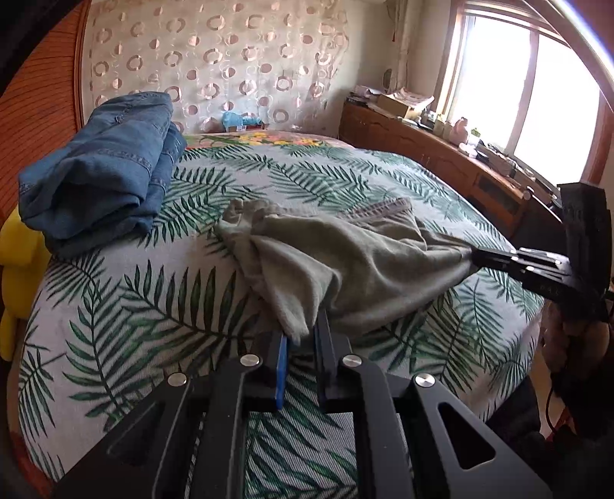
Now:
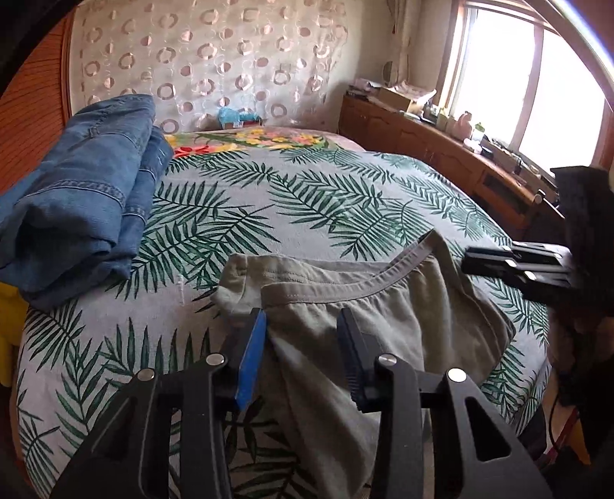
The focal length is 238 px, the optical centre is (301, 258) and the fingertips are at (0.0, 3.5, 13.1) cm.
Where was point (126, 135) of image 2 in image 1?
[152, 122]
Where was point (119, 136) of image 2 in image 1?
[145, 123]
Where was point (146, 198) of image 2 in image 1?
[166, 175]
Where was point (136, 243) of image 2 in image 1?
[158, 206]
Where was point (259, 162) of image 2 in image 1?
[261, 154]
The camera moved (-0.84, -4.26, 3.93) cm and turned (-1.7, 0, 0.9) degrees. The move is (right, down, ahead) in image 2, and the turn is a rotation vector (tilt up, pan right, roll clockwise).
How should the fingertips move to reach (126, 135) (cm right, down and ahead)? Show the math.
In image 1: (152, 122)
Lens distortion: too large to triangulate
Depth ≈ 15.8 cm
Right of the camera ≈ -16.7 cm
Down from the camera ≈ -11.7 cm
From the fingertips = (right, down, depth) − fingertips = (-16.7, -11.7, 15.8) − (0.0, 3.5, 13.1) = (-16.7, -15.2, 2.7) cm
Between the fingers? no
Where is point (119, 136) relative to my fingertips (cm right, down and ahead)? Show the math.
In image 1: (145, 123)
Lens distortion: too large to triangulate
Depth ≈ 15.0 cm
Right of the camera ≈ -16.9 cm
Down from the camera ≈ -11.3 cm
From the fingertips = (right, down, depth) − fingertips = (-16.9, -11.3, 15.0) − (0.0, 3.5, 13.1) = (-16.9, -14.8, 1.9) cm
Between the fingers? no
